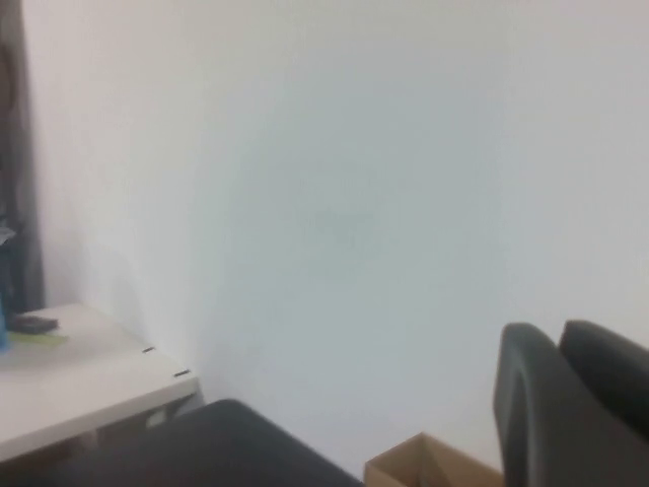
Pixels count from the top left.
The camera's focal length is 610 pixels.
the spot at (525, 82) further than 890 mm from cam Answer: nope
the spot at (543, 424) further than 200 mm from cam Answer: nope
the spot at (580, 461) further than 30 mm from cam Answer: yep
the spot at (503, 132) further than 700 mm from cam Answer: nope
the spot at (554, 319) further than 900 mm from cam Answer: nope
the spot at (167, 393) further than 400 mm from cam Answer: yep
